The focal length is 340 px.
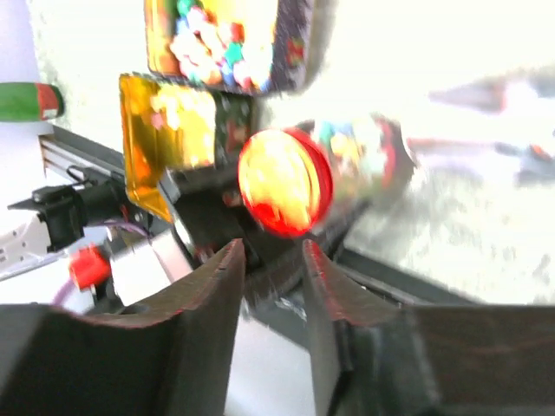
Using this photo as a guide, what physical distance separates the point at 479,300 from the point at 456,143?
15.1 centimetres

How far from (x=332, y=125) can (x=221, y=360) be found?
0.211 meters

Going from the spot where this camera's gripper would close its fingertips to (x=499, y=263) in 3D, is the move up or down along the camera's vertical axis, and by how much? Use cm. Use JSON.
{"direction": "down", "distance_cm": 2.6}

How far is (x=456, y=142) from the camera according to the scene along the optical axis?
7.93 inches

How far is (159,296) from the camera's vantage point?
0.086 metres

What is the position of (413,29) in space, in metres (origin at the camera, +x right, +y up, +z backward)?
(0.097, 0.132, -0.253)

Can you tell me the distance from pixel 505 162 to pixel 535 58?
7.7 centimetres

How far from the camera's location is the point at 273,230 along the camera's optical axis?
0.717ft

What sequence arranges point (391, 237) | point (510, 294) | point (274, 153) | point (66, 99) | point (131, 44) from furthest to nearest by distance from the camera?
point (66, 99) > point (131, 44) > point (391, 237) > point (510, 294) > point (274, 153)

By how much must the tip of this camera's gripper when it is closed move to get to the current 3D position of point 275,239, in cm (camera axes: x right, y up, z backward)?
(-0.2, -0.9, -12.9)

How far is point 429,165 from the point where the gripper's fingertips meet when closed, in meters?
0.119

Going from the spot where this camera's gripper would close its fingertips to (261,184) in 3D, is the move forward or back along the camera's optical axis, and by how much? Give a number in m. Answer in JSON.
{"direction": "forward", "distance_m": 0.063}

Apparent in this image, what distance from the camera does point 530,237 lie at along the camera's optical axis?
0.245 meters

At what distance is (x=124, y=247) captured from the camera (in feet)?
0.621

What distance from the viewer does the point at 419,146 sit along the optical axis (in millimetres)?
209

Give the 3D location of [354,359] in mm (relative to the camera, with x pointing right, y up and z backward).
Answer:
(10, -22, -48)

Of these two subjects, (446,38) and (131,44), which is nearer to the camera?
(446,38)

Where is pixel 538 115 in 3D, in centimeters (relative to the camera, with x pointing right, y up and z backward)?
(14.9, 5.3, -19.7)

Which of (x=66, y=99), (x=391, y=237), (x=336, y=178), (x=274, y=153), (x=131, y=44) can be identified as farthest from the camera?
(x=66, y=99)

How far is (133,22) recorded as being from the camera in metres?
0.442

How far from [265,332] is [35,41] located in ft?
2.183

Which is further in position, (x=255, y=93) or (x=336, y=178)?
(x=255, y=93)

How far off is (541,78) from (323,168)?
15.8cm

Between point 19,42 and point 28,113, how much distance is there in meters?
0.162

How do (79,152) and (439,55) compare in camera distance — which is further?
(79,152)

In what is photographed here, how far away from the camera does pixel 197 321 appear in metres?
0.070

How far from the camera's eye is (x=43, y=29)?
59.2 centimetres
